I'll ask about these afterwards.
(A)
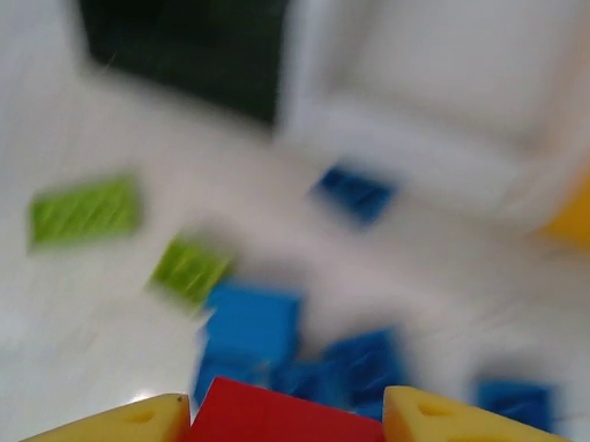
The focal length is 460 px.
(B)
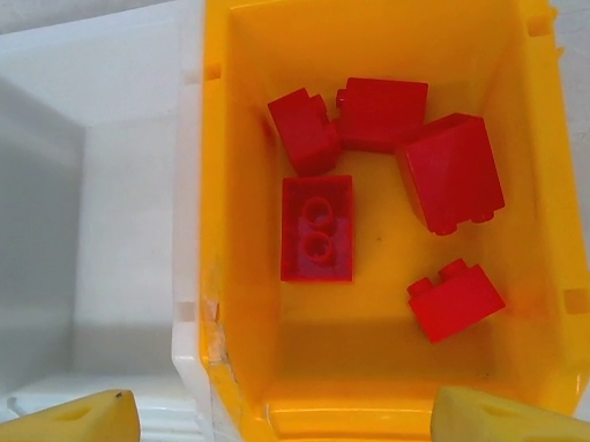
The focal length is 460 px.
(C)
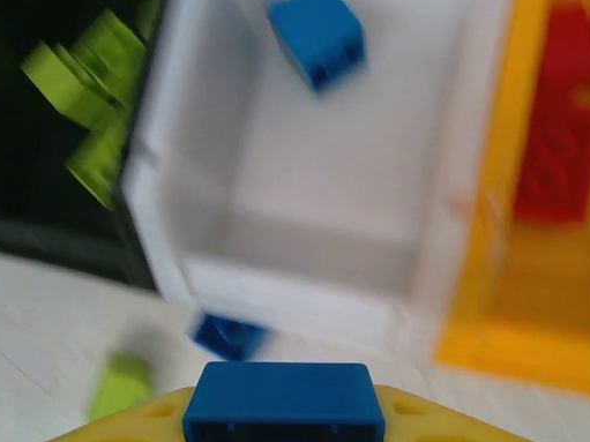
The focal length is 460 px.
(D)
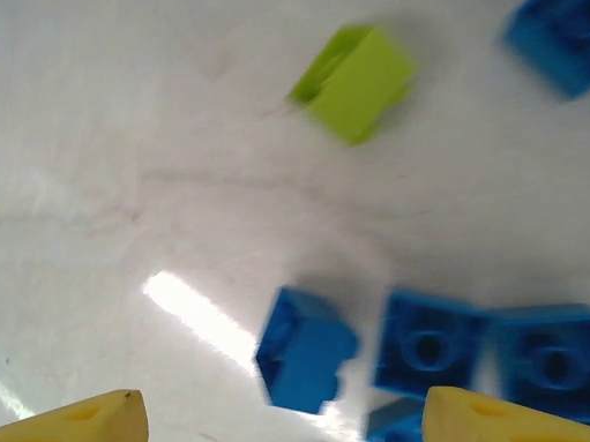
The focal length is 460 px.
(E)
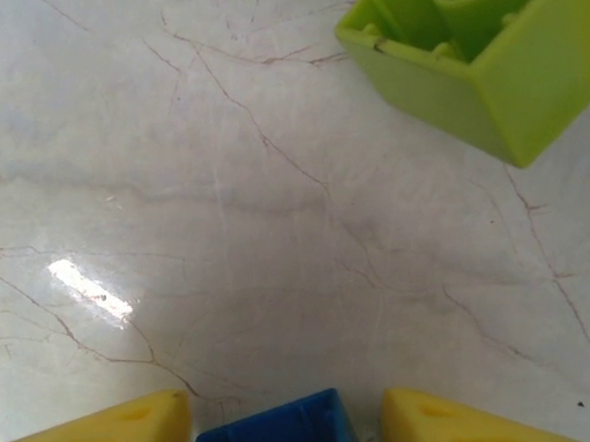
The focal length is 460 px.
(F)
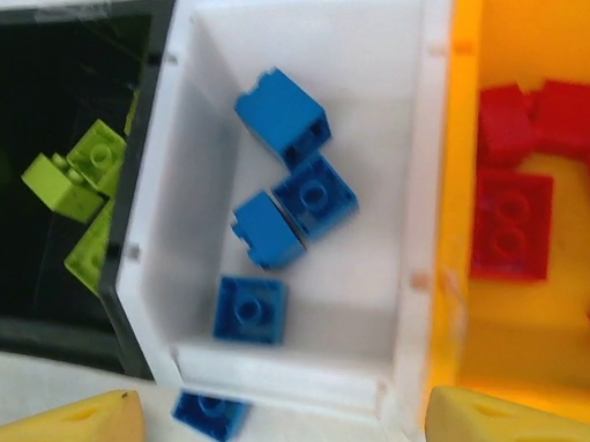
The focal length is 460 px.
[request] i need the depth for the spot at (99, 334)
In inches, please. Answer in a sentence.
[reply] It's about 8.3 in away.
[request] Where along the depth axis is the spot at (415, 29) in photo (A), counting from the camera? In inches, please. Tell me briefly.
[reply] About 9.8 in from the camera.
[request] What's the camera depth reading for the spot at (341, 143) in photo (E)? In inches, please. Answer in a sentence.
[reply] I'd estimate 3.4 in.
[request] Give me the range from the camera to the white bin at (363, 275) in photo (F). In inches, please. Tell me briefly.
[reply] Roughly 9.3 in from the viewpoint.
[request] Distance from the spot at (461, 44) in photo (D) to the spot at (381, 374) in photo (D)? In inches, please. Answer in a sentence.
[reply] The distance is about 4.5 in.
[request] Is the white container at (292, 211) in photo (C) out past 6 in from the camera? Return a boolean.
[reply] True
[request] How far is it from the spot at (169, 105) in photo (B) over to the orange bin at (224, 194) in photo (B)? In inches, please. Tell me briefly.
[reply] 4.4 in
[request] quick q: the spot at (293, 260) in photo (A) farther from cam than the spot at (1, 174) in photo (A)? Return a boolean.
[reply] False
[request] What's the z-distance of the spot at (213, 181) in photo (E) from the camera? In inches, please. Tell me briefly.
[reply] Somewhere near 3.4 in.
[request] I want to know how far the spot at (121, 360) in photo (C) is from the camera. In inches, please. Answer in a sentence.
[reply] It's about 9.0 in away.
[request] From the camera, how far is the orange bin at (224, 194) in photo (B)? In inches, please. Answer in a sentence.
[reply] It's 6.3 in away.
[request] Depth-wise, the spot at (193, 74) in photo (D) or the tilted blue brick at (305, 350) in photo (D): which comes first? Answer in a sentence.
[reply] The tilted blue brick at (305, 350) in photo (D) is nearer.
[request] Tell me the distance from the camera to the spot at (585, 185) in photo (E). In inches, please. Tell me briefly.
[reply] Around 3.4 in.
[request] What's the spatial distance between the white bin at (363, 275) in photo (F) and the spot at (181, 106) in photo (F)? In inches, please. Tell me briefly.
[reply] ~4.8 in
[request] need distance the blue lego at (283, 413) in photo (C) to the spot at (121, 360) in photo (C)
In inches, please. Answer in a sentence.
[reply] That's roughly 7.6 in.
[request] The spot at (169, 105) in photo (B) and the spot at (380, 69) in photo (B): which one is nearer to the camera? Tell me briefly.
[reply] Closer: the spot at (380, 69) in photo (B)
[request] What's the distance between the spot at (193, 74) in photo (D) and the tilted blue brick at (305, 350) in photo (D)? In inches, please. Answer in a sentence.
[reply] I'd say 4.6 in.
